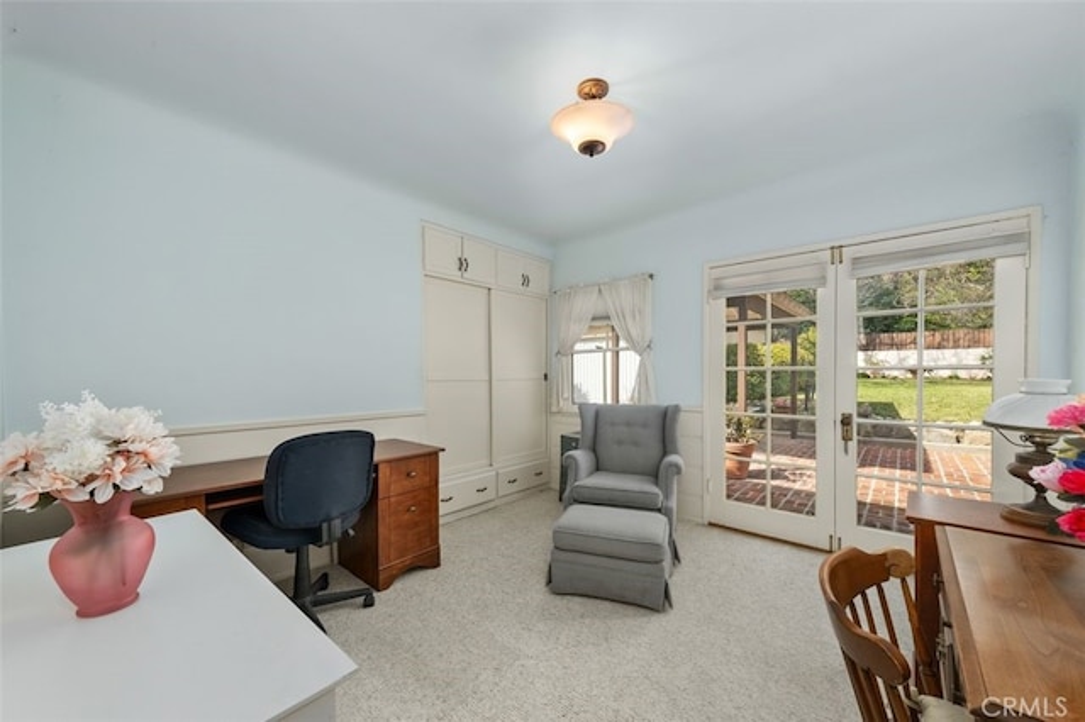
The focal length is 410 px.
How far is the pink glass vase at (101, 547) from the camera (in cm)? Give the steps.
Endpoints: (115, 493), (115, 612)
True size ≈ 25.4 cm
Apparent size = 612 - 493 = 119 px
Distance from the camera = focal length · true size / apparent size = 410 · 25.4 / 119 = 87.5 cm
